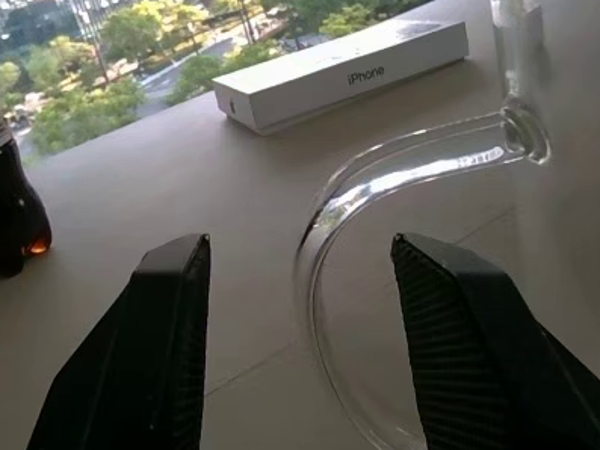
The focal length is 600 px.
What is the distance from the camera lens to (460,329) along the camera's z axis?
74 mm

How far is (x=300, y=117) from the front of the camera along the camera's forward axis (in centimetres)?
41.9

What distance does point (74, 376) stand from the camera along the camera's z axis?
68 mm

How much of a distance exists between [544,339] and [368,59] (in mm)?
388

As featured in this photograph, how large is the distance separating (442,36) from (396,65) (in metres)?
0.045

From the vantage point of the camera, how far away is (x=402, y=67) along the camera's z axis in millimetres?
446

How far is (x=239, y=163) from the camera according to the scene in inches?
14.61

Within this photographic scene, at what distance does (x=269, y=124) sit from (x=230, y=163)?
5.6cm

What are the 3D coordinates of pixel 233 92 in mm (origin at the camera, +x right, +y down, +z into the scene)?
(-49, -99, 440)

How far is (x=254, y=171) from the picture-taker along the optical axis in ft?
1.160

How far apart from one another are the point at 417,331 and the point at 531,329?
2.0cm

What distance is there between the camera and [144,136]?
1.594 ft

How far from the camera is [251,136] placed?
0.414 meters

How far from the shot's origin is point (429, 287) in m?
0.085

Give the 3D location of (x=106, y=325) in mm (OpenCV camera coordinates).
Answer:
(-24, 13, 72)

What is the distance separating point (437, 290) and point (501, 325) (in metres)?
0.012

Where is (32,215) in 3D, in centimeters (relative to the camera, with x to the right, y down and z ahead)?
(-14.0, -0.5, 30.0)
